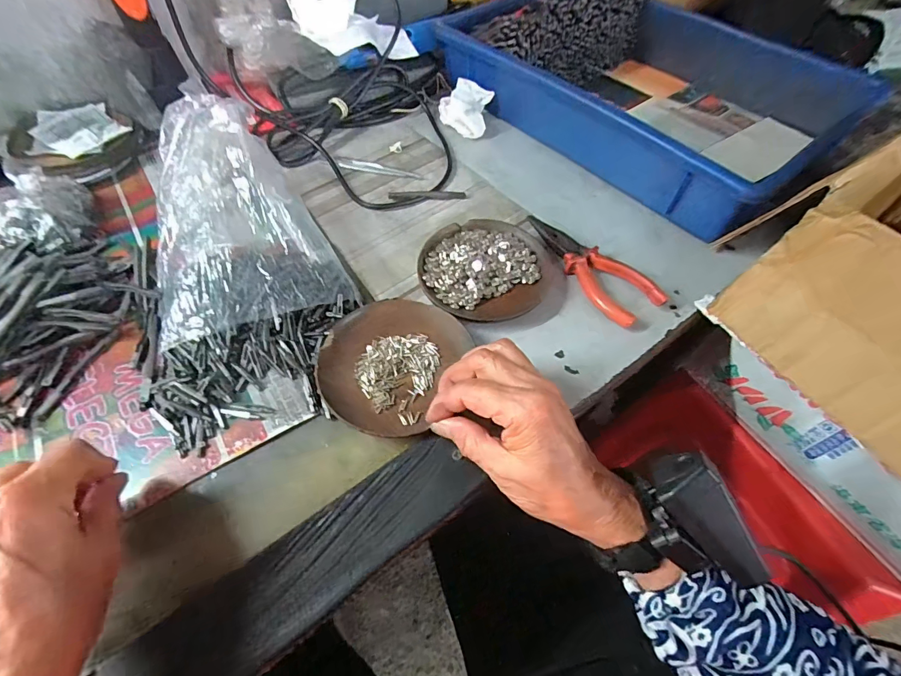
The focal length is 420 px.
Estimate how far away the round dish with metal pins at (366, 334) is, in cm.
32.2
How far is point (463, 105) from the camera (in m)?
0.479
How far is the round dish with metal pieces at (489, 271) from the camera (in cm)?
37.8
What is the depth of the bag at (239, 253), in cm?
33.9
